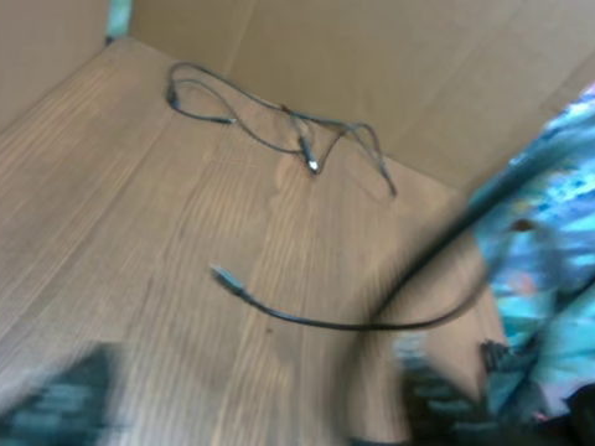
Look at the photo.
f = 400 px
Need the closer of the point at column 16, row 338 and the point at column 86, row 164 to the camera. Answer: The point at column 16, row 338.
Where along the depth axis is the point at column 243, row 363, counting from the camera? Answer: Around 44.3 cm.
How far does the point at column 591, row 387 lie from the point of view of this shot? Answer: Around 42.9 cm.
